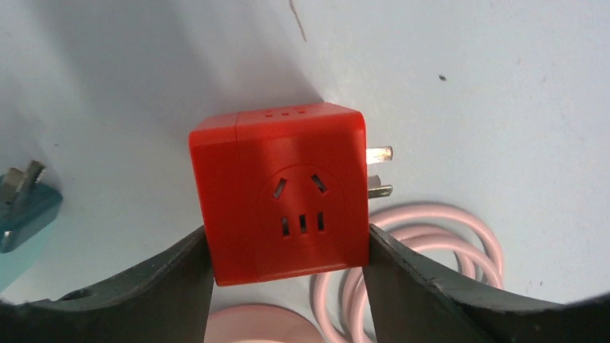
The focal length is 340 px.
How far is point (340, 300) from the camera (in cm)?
20.1
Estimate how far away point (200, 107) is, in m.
0.162
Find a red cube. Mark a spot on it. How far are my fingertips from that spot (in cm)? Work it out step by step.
Where the fingertips would meet: pixel (288, 231), depth ≈ 14.9 cm
Red cube: pixel (283, 198), depth ≈ 11.6 cm
Forward = object depth - fingertip depth = 11.6 - 14.9 = -3.3 cm
Right of the fingertips ≈ -0.1 cm
Down from the fingertips ≈ -1.5 cm
Distance = sqrt(forward^2 + right^2 + down^2) = sqrt((-3.3)^2 + (-0.1)^2 + (-1.5)^2) = 3.6 cm
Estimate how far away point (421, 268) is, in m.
0.093
